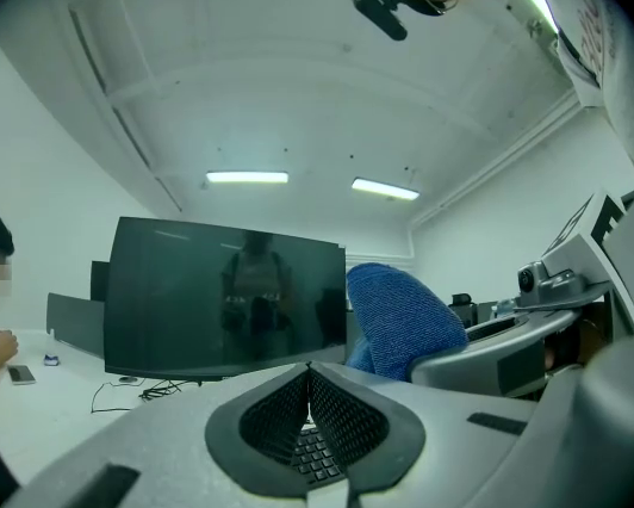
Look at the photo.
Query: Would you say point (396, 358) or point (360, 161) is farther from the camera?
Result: point (360, 161)
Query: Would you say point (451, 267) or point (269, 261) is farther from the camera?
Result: point (451, 267)
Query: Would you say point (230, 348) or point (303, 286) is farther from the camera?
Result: point (303, 286)
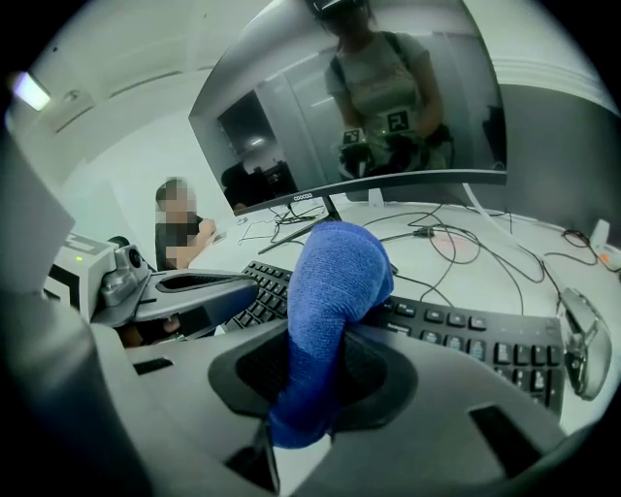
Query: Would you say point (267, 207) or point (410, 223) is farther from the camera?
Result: point (267, 207)
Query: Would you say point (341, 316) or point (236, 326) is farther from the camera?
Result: point (236, 326)
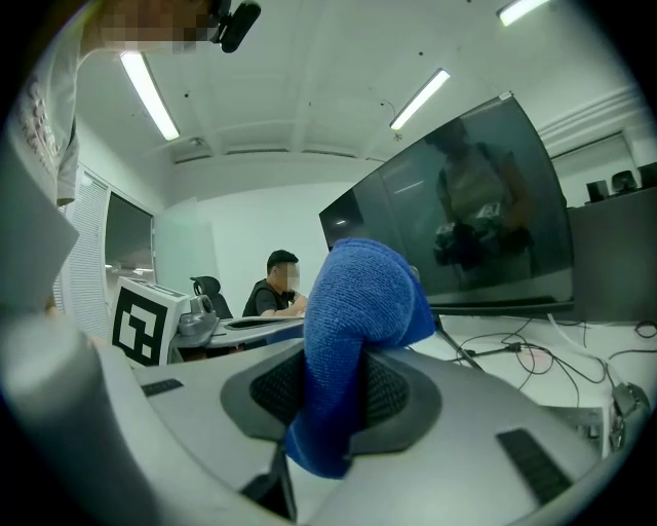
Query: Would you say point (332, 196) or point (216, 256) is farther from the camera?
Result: point (332, 196)
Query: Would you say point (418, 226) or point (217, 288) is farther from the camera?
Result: point (217, 288)
